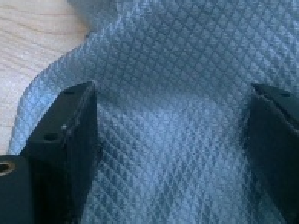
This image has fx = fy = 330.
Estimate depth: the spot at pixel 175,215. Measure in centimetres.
8.9 centimetres

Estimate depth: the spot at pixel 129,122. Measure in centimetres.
10.1 centimetres

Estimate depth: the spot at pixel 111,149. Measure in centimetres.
9.7 centimetres

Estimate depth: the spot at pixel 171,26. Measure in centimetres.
9.5 centimetres

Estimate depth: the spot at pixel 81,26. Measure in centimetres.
13.6 centimetres

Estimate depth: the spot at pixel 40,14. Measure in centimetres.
13.8 centimetres

